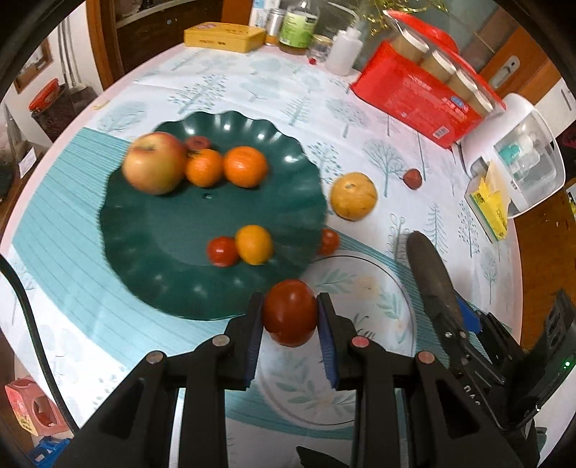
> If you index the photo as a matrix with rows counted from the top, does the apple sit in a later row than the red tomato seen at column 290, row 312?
No
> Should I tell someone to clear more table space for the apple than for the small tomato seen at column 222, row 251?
Yes
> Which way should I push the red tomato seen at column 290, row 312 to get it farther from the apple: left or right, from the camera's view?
Right
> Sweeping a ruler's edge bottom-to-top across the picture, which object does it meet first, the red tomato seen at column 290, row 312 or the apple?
The red tomato
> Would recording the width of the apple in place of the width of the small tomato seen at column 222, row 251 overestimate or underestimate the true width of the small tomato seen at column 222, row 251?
Overestimate
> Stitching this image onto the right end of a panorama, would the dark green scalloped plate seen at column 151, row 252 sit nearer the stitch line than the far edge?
Yes
